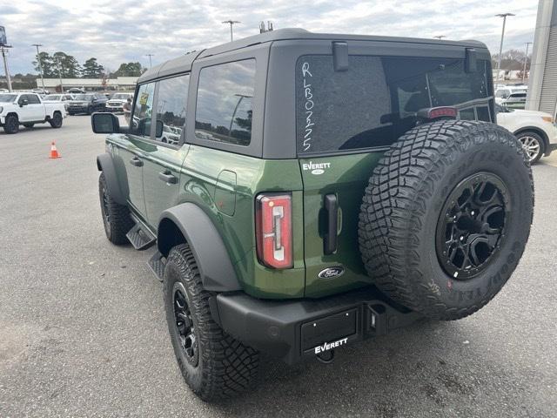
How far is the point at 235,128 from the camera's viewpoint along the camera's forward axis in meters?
2.31

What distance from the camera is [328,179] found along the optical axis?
2061 millimetres

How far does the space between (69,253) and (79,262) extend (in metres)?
0.36

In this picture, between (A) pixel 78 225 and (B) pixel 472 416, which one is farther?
(A) pixel 78 225

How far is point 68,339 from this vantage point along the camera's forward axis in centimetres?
319

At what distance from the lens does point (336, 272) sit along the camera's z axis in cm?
217

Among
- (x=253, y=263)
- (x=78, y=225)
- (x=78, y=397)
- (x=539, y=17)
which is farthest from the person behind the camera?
(x=539, y=17)

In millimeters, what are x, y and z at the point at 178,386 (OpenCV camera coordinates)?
(-609, 1082, 2656)

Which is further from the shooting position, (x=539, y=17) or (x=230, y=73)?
(x=539, y=17)

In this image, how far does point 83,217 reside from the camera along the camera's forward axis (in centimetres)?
646

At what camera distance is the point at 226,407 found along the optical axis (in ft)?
8.15

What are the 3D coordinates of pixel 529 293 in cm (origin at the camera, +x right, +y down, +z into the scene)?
(215, 73, 372)

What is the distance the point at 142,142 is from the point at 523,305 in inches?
135

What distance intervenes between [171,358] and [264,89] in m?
1.92

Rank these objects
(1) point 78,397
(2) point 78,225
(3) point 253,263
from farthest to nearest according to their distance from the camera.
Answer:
1. (2) point 78,225
2. (1) point 78,397
3. (3) point 253,263

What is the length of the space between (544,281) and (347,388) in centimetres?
242

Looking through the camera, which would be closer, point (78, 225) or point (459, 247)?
point (459, 247)

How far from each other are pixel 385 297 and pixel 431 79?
1.27 metres

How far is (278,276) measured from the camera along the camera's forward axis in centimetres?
206

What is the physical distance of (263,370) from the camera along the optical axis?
2793mm

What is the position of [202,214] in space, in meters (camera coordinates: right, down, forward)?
(-0.42, 0.03, 2.38)

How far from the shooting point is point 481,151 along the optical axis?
2.01 metres

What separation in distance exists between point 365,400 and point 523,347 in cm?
126
